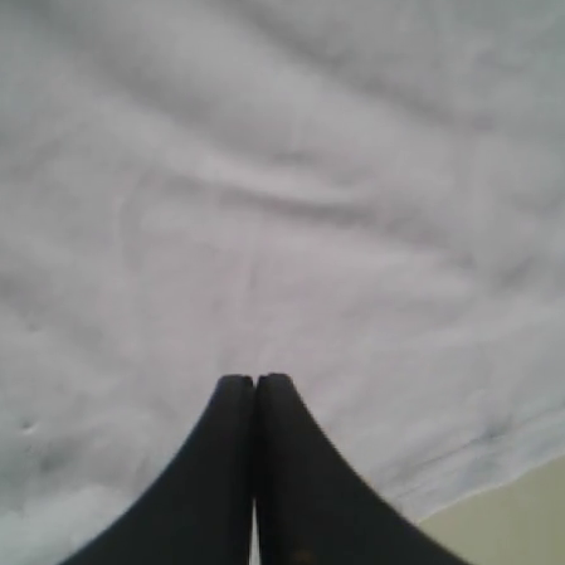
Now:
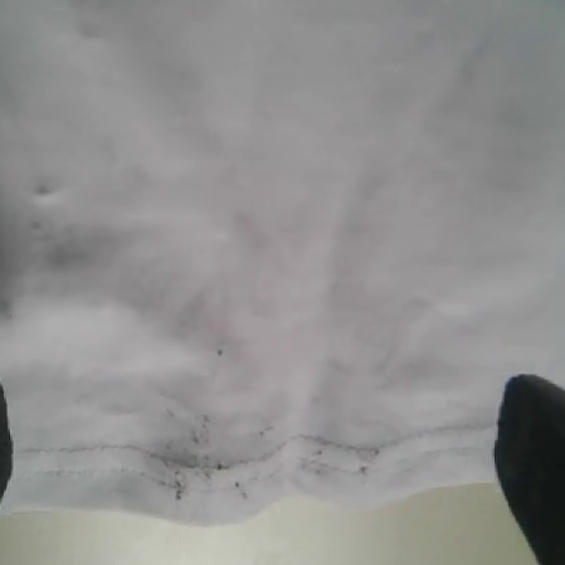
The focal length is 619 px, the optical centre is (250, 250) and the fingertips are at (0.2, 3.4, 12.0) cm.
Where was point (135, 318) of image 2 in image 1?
[106, 490]
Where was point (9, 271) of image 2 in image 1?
[17, 485]
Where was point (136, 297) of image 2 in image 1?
[104, 474]
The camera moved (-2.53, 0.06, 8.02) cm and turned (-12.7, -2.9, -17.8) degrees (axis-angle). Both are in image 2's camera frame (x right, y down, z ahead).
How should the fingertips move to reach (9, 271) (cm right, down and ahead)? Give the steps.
Match in image 1: (17, 485)
Lens distortion: small, but there's too little parallax to triangulate reliably
Estimated depth ≈ 13.0 cm
Right of the camera = (x − centre x) × depth / focal length = (9 − 250) × 13.0 / 619 = -5.1 cm
Down from the camera = (y − centre y) × depth / focal length = (271 − 250) × 13.0 / 619 = 0.4 cm
Offset = (right, down, depth) − fingertips = (-5.1, 0.4, 13.0) − (0.2, 3.4, 12.0) = (-5.3, -3.0, 1.0) cm
Would the fingertips close on that exact spot? no
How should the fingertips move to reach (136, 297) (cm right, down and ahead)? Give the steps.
Match in image 1: (104, 474)
Lens distortion: small, but there's too little parallax to triangulate reliably
Estimated depth ≈ 13.7 cm
Right of the camera = (x − centre x) × depth / focal length = (136 − 250) × 13.7 / 619 = -2.5 cm
Down from the camera = (y − centre y) × depth / focal length = (297 − 250) × 13.7 / 619 = 1.0 cm
Offset = (right, down, depth) − fingertips = (-2.5, 1.0, 13.7) − (0.2, 3.4, 12.0) = (-2.7, -2.4, 1.7) cm
Would the fingertips close on that exact spot? no
